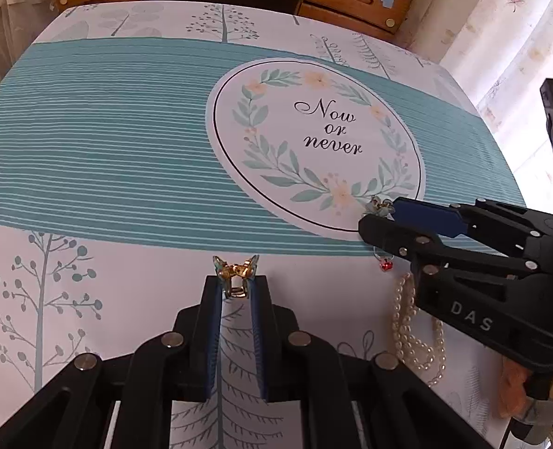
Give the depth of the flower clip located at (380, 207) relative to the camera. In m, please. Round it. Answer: Depth: 0.19 m.
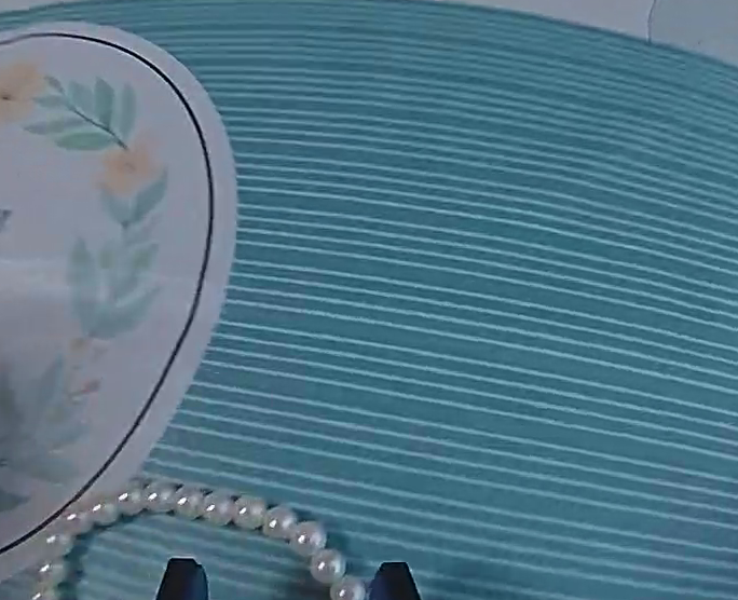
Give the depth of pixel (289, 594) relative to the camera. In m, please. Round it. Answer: Depth: 0.13 m.
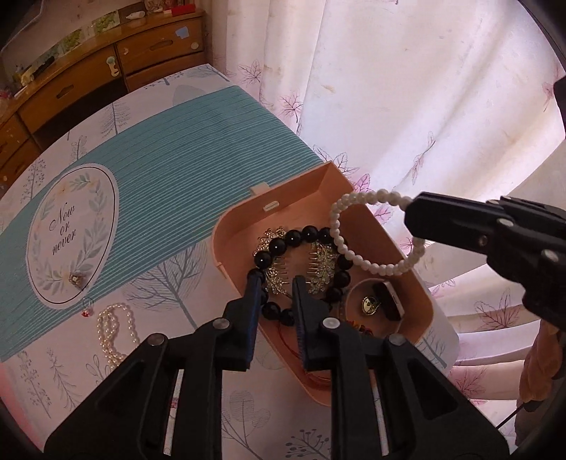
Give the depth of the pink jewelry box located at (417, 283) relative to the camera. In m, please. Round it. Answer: Depth: 0.15 m.
